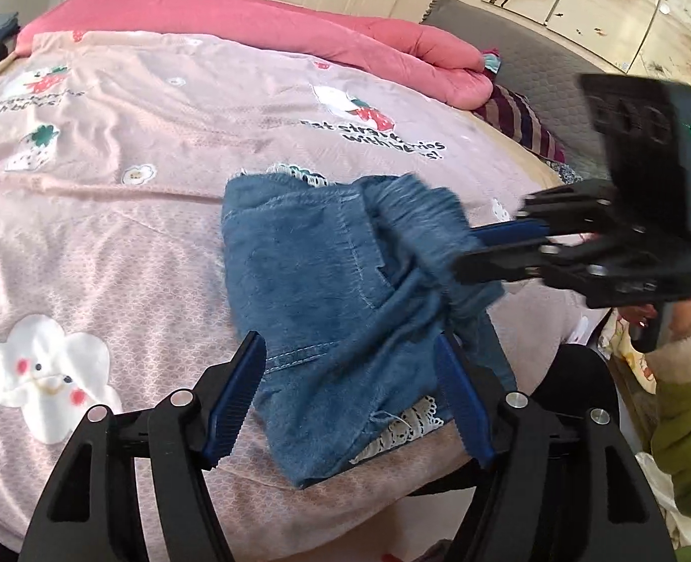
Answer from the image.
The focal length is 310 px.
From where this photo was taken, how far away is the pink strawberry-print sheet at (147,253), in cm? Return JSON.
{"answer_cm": 17.4}
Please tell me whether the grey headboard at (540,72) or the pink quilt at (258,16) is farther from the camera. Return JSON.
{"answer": "grey headboard"}
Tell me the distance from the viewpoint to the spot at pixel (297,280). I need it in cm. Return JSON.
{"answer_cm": 15.8}
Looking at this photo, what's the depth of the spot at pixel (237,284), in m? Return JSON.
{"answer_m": 0.160}
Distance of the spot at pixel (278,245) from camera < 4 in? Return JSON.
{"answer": false}
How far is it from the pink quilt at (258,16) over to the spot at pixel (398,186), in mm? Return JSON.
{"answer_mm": 690}
